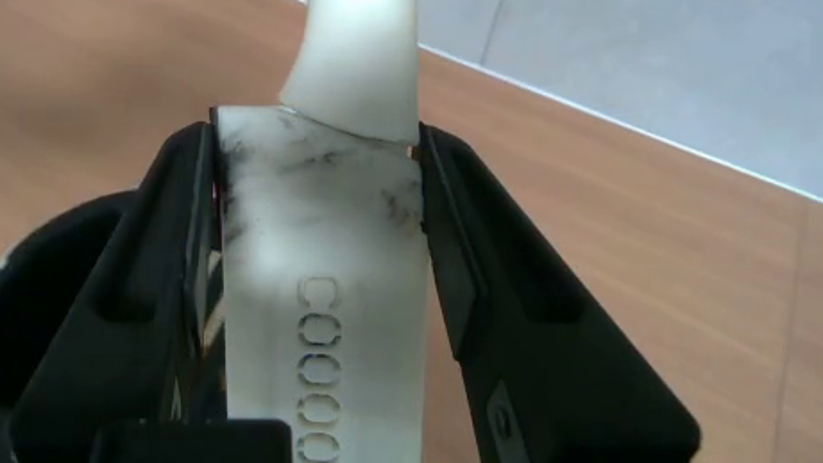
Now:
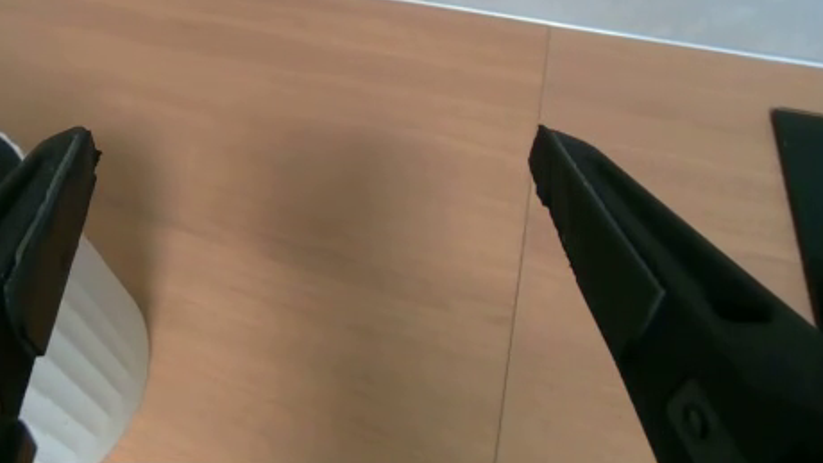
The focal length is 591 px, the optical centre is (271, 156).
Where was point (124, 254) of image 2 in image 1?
hidden
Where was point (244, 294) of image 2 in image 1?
[427, 439]
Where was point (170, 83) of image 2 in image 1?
hidden
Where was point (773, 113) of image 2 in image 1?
out of view
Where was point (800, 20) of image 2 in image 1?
out of view
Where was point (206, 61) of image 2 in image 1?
hidden
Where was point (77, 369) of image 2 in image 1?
out of view
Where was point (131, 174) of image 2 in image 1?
hidden
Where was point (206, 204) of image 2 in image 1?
hidden
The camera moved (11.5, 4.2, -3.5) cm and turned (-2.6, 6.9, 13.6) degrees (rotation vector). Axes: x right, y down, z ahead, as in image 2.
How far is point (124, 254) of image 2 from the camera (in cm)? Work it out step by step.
Match in image 1: hidden, so can't triangulate
Depth by eye ≈ 47.0 cm
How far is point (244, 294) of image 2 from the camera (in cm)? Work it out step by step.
Match in image 1: (427, 439)
Lens distortion: small
Without the rotation = (427, 439) rotated by (2.6, -6.9, -13.6) degrees = (407, 365)
Disparity in x = 407 - 244 = 163 px
Pixels from centre = 407 - 271 = 136 px
Depth = (focal length · move right - pixels from centre · move ahead) / disparity = (591 · 11.5 - 136 · (-3.5)) / 163 = (6796.5 - (-476)) / 163 = 7272.5 / 163 = 44.6 cm
